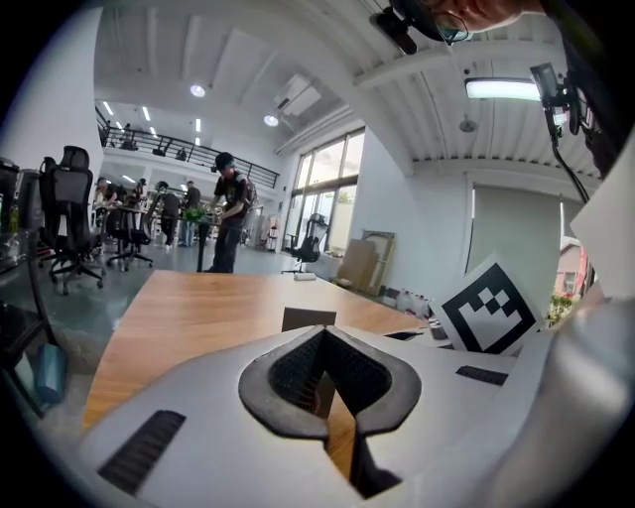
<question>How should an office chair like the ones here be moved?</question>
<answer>Push it slowly by its backrest so it rolls on its wheels without tipping.</answer>
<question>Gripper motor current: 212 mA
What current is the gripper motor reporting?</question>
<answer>The gripper motor is reporting 212 mA.</answer>
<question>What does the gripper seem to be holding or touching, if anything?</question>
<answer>Nothing that can be clearly seen.</answer>
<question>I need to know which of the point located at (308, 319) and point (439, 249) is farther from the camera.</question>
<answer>point (439, 249)</answer>
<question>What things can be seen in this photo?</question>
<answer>There is a wooden table, a gripper, a black and white marker, office chairs, several people, large windows and a balcony railing.</answer>
